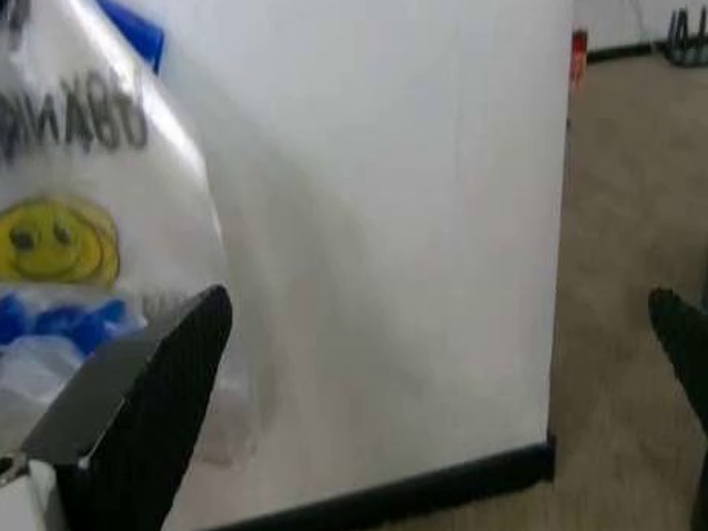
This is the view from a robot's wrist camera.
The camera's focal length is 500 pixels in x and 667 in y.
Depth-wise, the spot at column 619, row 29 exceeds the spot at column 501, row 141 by 185.2 cm.
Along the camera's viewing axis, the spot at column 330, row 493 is 63.2 cm out.
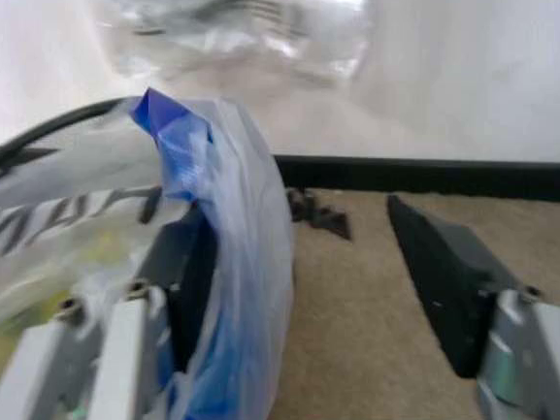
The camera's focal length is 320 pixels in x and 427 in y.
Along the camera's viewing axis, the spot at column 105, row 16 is 37.1 cm out.
